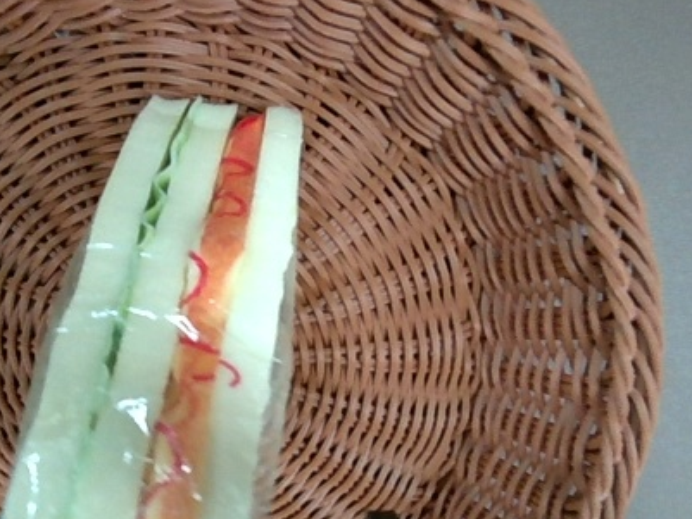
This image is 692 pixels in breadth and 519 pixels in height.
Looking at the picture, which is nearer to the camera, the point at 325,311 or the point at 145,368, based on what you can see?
the point at 145,368

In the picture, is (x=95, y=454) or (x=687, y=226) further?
(x=687, y=226)

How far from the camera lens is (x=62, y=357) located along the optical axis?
13.4cm

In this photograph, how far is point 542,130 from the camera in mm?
184

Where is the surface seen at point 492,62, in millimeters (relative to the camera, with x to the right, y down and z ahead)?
(37, -50, 182)

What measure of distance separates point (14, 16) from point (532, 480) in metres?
0.212

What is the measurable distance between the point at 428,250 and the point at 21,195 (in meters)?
0.135

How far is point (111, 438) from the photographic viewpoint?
127mm

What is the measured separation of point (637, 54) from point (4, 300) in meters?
0.229

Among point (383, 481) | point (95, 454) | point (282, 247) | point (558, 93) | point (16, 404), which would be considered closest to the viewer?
point (95, 454)

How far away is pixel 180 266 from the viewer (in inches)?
5.88

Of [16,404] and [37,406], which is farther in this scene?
[16,404]

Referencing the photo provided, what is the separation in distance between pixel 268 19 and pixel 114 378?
12.1cm

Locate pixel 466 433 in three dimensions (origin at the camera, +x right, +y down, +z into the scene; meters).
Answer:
(0.043, 0.063, 0.244)

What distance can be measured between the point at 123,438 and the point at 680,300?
21.1cm

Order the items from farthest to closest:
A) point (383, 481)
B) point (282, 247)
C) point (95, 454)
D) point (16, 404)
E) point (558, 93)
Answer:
1. point (383, 481)
2. point (16, 404)
3. point (558, 93)
4. point (282, 247)
5. point (95, 454)

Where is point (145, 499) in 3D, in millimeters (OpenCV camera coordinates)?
(-39, 47, 124)

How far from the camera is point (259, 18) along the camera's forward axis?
0.203 meters

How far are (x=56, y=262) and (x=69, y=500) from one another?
4.38 inches

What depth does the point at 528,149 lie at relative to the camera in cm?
19.2

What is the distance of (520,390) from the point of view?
0.737 feet

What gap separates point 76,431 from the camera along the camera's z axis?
12.7 cm

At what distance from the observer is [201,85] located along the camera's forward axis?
209 mm
